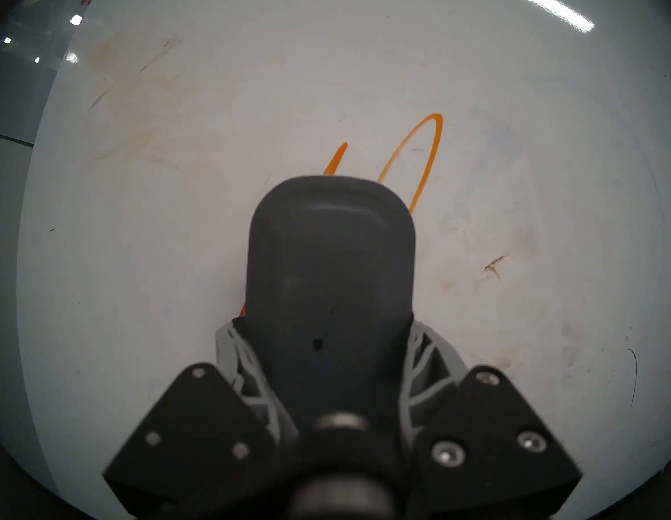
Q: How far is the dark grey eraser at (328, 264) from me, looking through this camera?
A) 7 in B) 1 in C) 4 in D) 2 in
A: C
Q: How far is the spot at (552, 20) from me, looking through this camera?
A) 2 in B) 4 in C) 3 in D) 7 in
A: B
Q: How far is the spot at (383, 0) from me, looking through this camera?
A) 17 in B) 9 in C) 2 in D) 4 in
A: D
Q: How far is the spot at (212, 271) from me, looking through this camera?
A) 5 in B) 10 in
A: A
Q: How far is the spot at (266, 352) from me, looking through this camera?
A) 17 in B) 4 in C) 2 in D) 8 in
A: B
